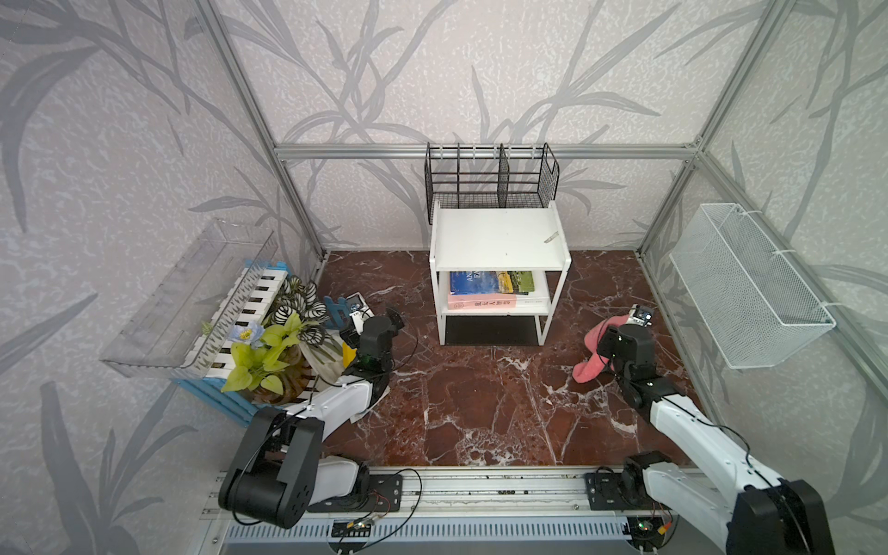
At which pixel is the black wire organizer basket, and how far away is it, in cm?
(517, 173), 105.3 cm
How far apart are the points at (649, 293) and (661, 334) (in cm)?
15.5
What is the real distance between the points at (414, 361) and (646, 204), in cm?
90.8
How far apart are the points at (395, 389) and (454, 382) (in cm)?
15.7
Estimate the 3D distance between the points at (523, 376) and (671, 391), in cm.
39.9
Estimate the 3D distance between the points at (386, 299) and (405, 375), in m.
0.276
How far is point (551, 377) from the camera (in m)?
0.928
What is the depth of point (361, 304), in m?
0.765
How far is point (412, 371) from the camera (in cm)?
94.1
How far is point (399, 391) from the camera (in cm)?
90.7
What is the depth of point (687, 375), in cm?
93.3
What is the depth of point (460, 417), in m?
0.863
